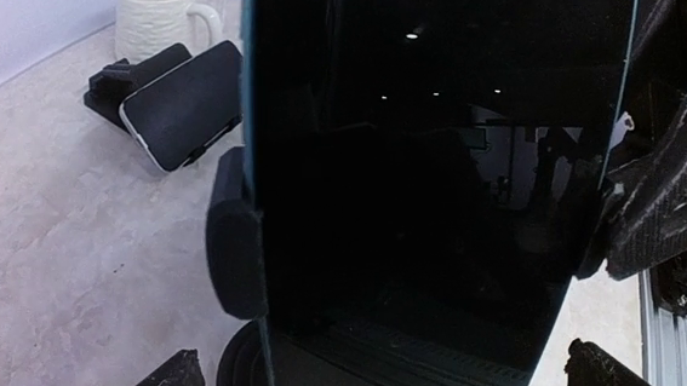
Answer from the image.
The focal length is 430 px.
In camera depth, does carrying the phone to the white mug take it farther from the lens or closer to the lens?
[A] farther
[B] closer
A
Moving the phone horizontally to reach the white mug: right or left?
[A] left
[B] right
A
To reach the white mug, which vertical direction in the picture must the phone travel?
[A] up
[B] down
A
